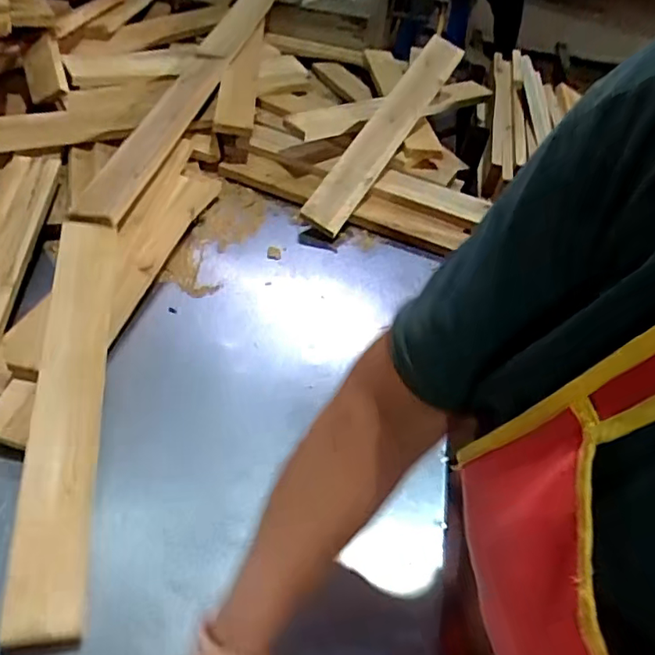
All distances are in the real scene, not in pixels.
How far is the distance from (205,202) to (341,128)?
285 mm

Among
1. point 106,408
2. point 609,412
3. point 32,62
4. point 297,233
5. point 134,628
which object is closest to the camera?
point 609,412

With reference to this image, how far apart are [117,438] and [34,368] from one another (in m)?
0.14

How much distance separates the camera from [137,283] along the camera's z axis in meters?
0.82

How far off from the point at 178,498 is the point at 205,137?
70.2 cm

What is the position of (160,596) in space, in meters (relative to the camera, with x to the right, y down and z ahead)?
(-0.163, 0.263, 0.556)

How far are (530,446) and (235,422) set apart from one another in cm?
48.3

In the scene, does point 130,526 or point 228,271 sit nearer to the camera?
point 130,526

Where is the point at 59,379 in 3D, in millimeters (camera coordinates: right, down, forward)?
(-318, 62, 675)

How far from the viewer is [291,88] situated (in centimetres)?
119.8

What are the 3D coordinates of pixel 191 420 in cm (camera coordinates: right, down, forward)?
(-16.6, 11.4, 69.6)

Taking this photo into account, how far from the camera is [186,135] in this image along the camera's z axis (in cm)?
101.8

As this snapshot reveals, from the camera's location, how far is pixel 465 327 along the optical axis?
334mm

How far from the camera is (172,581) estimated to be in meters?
0.56

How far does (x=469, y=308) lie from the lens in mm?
332

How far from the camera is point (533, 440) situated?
27.2 cm

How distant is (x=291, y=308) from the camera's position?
2.815 ft

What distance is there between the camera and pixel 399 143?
3.504 ft

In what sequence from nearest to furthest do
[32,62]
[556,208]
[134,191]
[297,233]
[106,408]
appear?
[556,208]
[106,408]
[134,191]
[297,233]
[32,62]

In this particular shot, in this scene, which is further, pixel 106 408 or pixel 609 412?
pixel 106 408

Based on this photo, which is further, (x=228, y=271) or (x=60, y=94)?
(x=60, y=94)

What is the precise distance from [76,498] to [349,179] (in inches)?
26.45

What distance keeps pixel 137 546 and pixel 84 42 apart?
1.01m
